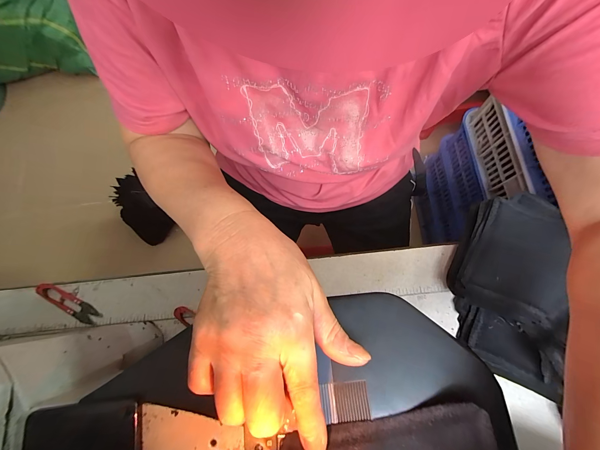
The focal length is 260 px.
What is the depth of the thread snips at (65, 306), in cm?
37.5
